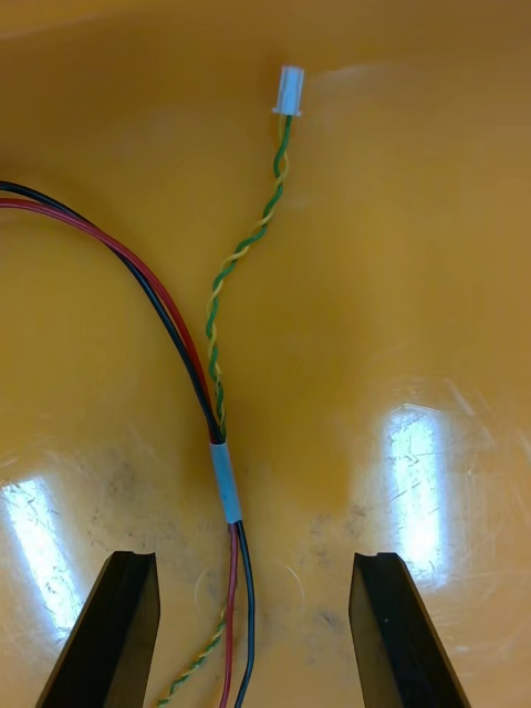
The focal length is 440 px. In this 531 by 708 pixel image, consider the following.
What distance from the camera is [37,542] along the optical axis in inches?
4.82

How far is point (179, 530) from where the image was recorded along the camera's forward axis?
120mm

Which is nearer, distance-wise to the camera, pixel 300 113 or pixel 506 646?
pixel 300 113

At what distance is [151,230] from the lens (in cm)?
9.9

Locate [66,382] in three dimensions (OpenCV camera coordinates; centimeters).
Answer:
(-4.7, 0.7, 10.9)

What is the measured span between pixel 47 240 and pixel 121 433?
50mm

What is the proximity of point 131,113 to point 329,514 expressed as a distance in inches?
4.28

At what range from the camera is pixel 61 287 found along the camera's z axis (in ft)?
0.338

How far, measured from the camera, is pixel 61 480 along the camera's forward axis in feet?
0.383

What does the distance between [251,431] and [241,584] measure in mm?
48

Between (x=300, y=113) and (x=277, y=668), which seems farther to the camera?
(x=277, y=668)

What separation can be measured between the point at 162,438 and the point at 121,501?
2.3 centimetres

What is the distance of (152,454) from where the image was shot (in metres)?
0.114

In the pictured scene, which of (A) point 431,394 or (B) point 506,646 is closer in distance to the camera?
(A) point 431,394

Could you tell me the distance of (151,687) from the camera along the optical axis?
0.445ft

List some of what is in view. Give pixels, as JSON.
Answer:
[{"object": "cables", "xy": [226, 486]}]

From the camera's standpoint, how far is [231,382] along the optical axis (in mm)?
108

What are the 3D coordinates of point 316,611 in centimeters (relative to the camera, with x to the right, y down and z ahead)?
(1.8, 7.5, 12.7)
